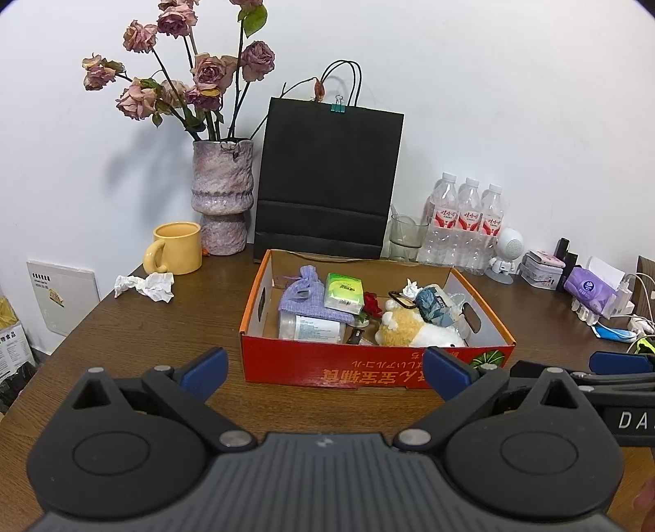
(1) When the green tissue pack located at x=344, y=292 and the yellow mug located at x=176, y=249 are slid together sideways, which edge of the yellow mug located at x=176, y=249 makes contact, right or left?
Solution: right
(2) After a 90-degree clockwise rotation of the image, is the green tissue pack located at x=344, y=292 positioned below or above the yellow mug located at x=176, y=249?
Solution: below
